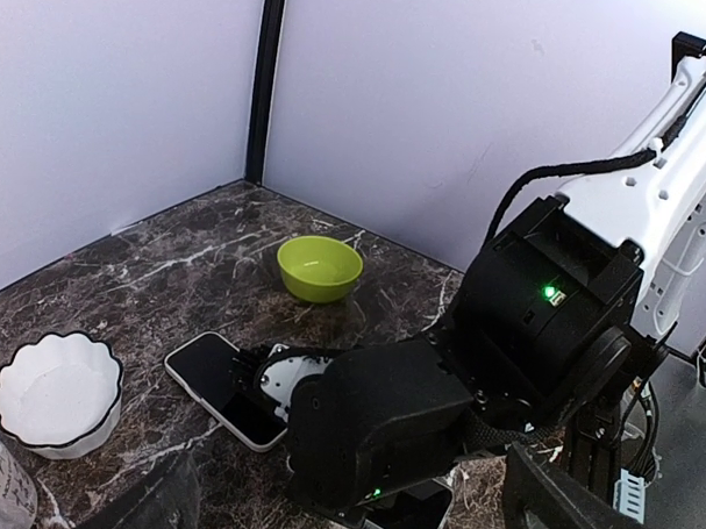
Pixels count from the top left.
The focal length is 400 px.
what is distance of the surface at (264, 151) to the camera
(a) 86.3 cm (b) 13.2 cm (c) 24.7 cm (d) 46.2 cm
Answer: a
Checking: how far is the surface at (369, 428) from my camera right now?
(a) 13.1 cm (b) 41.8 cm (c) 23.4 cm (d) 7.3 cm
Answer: a
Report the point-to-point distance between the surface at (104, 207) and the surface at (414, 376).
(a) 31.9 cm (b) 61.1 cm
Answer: b
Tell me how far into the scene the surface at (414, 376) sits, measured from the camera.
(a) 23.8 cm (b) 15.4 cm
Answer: b
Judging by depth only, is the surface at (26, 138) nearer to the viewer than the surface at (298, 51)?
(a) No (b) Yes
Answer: b
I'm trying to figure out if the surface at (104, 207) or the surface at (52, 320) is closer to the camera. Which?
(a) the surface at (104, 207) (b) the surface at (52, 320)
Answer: b
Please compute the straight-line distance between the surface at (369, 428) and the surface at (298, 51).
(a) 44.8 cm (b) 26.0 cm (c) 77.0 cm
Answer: c
